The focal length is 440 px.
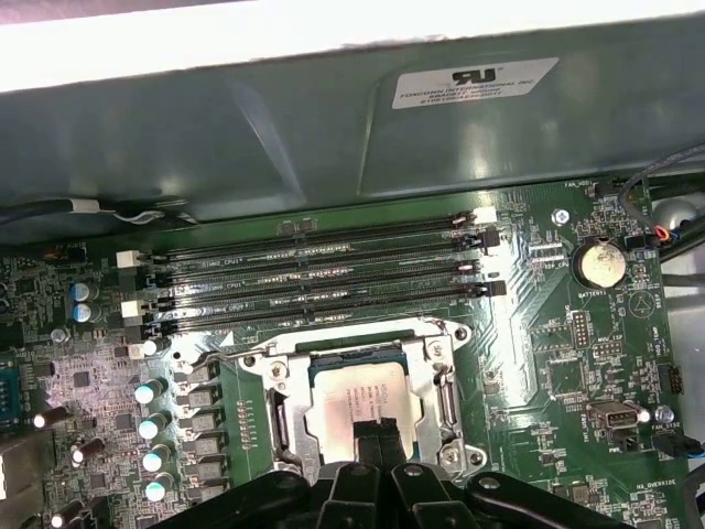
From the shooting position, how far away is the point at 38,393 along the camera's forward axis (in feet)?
0.63

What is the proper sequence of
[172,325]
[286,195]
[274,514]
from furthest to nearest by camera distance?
[172,325] > [286,195] > [274,514]

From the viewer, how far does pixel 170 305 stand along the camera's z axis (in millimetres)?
190

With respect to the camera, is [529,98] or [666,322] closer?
[529,98]

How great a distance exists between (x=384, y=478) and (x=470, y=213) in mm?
111

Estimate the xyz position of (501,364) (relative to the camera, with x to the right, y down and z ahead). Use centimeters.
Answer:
(6.8, 4.3, 19.5)

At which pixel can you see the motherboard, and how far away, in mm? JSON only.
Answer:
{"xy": [551, 364], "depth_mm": 196}

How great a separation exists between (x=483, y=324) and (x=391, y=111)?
127 mm

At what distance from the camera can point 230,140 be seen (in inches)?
4.01

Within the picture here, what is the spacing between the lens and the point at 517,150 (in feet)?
0.46

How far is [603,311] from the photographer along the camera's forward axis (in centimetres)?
19.7

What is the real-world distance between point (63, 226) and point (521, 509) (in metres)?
0.18

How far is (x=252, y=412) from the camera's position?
192mm

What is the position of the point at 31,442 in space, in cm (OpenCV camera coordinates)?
(-13.2, 7.2, 17.9)

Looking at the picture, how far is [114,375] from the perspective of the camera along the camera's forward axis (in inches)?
7.55

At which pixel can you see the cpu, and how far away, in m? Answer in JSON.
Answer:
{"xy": [357, 393], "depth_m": 0.186}

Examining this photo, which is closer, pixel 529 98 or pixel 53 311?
pixel 529 98

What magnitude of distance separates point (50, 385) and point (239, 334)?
0.09 m

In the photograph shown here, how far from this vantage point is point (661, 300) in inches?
7.79
